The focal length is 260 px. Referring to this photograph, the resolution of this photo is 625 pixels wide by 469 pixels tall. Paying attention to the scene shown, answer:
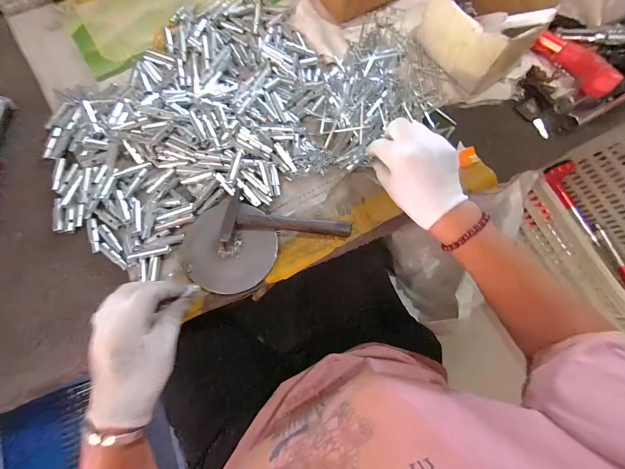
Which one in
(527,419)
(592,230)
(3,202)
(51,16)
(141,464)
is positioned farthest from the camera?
(592,230)

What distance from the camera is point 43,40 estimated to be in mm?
440

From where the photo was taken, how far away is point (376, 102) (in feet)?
1.354

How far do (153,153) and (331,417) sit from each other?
41.9 centimetres

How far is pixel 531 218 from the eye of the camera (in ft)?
2.485

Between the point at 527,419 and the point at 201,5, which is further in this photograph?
the point at 201,5

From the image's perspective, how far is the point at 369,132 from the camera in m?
0.402

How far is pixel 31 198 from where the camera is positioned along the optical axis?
1.416ft

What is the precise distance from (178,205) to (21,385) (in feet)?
1.352

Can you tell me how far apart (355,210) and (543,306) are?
0.807 feet

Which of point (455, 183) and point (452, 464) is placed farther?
point (455, 183)

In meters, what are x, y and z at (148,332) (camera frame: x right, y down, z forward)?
(-0.169, 0.101, 0.272)

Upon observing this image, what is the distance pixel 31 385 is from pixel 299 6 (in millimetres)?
811

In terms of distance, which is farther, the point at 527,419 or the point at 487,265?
the point at 487,265

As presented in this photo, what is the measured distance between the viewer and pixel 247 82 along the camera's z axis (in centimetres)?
43.6

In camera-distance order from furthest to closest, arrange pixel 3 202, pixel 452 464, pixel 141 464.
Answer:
pixel 3 202, pixel 141 464, pixel 452 464

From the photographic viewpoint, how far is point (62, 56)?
0.439m

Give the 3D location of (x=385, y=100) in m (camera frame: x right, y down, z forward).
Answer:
(0.114, -0.210, 0.412)

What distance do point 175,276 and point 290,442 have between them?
0.245 metres

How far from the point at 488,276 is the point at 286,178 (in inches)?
11.60

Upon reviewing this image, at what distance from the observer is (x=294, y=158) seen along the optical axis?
16.00 inches

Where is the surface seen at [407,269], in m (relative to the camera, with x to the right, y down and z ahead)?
(0.263, 0.098, 0.733)

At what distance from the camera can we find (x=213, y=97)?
0.416 meters
